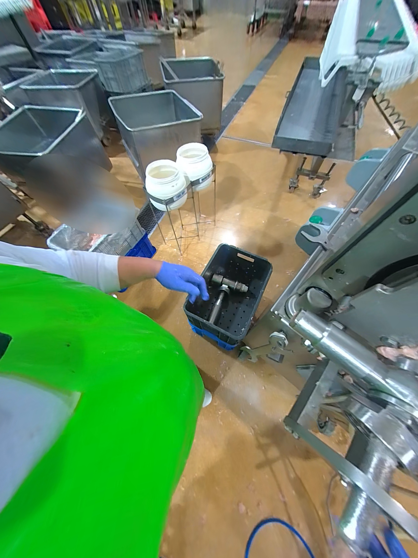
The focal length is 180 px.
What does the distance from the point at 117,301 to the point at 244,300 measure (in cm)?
98.8

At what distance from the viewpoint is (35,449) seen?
121 millimetres

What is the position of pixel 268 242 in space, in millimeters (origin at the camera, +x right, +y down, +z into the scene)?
(576, -351, 1711)

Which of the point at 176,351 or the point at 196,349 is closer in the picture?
the point at 176,351

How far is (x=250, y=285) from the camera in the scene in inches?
49.68

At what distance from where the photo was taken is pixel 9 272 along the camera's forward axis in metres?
0.18

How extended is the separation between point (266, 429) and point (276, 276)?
3.503 ft

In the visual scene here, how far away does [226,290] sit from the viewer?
116.2 centimetres

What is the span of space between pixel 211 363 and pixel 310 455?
727 mm

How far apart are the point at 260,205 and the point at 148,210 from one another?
120.6cm

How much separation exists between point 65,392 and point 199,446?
1282mm

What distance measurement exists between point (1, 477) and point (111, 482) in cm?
7.9

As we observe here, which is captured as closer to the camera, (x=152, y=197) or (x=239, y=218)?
(x=152, y=197)

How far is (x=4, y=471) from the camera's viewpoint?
0.11 meters

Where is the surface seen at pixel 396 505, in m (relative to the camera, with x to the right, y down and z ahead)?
(0.204, 0.247, 0.192)

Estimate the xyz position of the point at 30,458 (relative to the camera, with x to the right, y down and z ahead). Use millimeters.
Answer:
(-118, 119, 118)

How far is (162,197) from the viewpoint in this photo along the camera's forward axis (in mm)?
1139

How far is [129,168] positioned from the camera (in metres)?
2.19

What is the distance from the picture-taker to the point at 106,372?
0.20m

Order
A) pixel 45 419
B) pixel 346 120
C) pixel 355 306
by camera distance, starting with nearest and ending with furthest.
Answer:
pixel 45 419 < pixel 355 306 < pixel 346 120

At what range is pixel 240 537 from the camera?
88.4cm

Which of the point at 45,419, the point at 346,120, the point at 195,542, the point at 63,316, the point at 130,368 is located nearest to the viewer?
the point at 45,419

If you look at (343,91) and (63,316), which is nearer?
(63,316)
